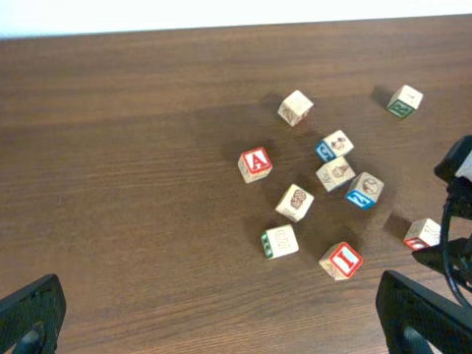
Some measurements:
1. Sweeping sideways from the photo's centre, which direction gets you to the edge without ever passing the cube located at x=365, y=188, right or left?
left
2. If the wrist camera were remounted upside down, on which side of the cube located at x=365, y=188 would the gripper show up in its photos, right or left?
right
3. If this photo were mirrored horizontally, on which side of the gripper would the block located at x=293, y=206 appear, right or left?
left
